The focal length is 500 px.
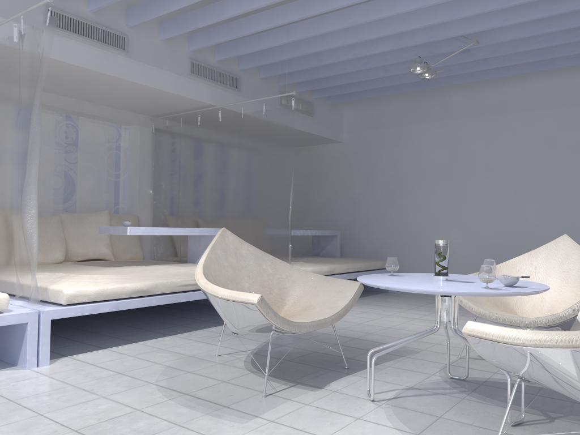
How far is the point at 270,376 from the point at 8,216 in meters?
1.81

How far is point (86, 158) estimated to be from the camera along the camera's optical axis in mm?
5281

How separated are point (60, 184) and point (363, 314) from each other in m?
3.25

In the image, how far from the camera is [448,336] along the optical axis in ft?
8.27

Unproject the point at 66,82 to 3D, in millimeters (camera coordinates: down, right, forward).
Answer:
(-1179, -1959, 4403)

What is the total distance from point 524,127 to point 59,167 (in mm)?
5046

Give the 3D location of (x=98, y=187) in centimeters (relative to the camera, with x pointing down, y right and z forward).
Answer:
(-32, -206, 538)

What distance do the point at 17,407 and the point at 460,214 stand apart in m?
5.22

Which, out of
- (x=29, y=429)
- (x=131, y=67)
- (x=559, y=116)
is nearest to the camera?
(x=29, y=429)

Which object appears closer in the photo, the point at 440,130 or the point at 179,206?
the point at 179,206

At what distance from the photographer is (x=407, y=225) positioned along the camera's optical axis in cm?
652

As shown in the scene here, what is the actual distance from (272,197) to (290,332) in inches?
91.9

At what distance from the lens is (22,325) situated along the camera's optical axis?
8.69 feet

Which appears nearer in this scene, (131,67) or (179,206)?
(131,67)

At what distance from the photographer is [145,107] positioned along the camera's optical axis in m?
5.25

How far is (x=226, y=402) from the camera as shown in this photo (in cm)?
217

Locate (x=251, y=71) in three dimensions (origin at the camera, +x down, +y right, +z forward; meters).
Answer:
(-1.62, -0.42, 5.56)

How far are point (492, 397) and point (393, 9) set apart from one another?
294 centimetres

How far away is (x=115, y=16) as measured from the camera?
419cm

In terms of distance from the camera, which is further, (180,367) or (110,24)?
(110,24)

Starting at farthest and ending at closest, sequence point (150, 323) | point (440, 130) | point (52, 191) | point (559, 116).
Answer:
point (440, 130)
point (559, 116)
point (52, 191)
point (150, 323)

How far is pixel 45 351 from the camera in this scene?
2680 mm

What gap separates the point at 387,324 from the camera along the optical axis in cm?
407
